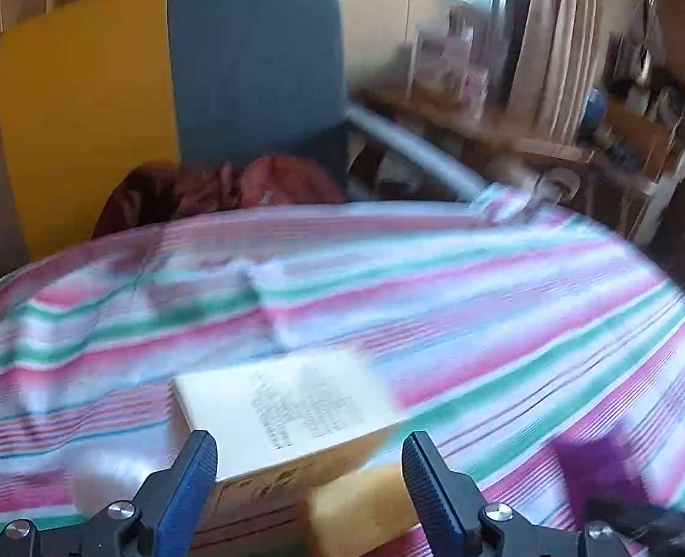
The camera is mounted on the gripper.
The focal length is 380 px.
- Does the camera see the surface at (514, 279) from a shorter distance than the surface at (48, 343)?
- no
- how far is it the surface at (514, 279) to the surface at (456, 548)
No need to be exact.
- Approximately 34 cm.
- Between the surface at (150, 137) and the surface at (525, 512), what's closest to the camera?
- It looks like the surface at (525, 512) is nearer.
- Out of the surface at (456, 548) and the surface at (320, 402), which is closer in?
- Pretty sure it's the surface at (456, 548).
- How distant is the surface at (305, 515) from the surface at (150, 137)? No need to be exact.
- Approximately 74 cm.
